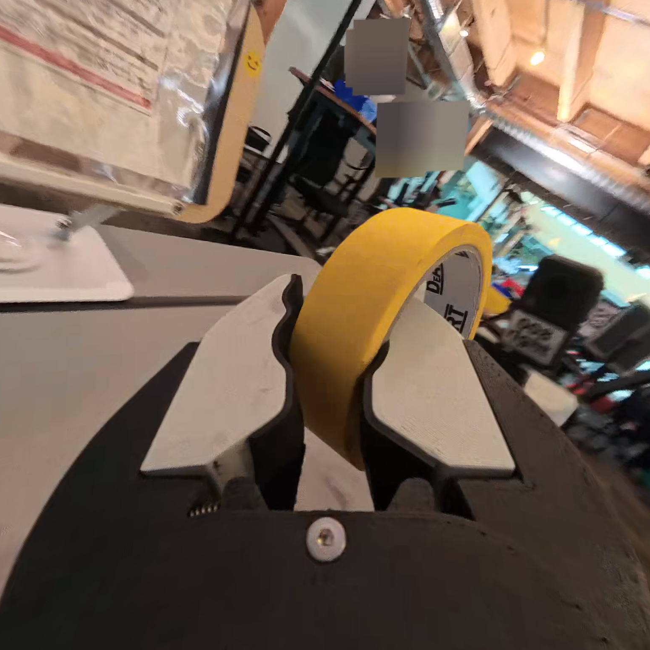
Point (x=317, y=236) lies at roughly 3953 millimeters from the camera.
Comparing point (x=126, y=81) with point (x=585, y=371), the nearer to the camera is point (x=126, y=81).
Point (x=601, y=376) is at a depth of 1758 millimeters.
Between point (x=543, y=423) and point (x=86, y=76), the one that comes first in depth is point (x=543, y=423).
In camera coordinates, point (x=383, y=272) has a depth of 90 millimeters.
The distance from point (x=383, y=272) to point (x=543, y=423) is 50 millimeters.
